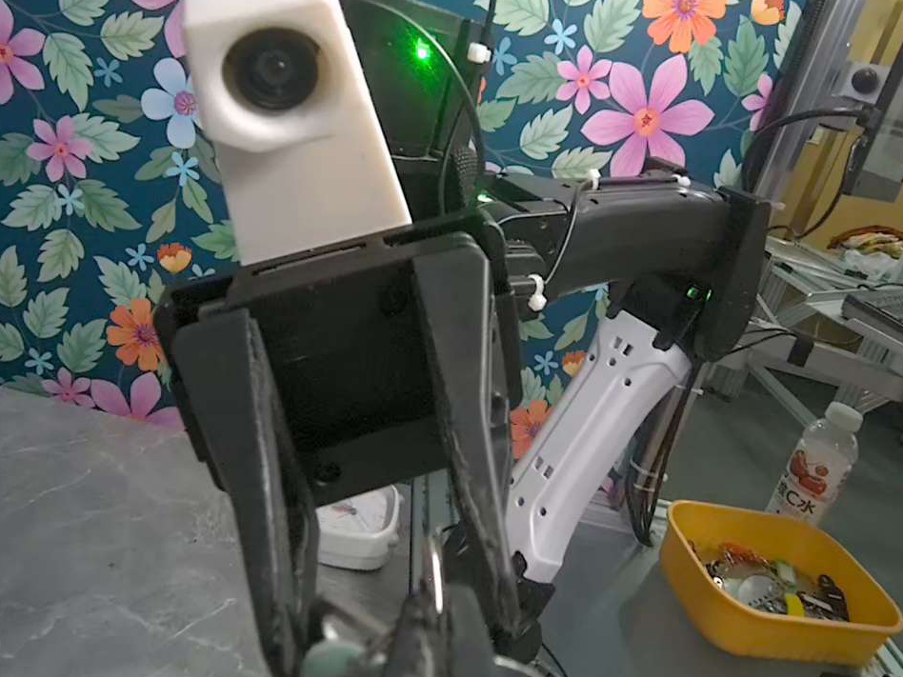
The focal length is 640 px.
For a 40cm opening, is the yellow bin at (751, 633) narrow enough?
Yes.
For the yellow bin at (751, 633) and the bottle at (820, 463), whose distance to the camera is larger?
The bottle.
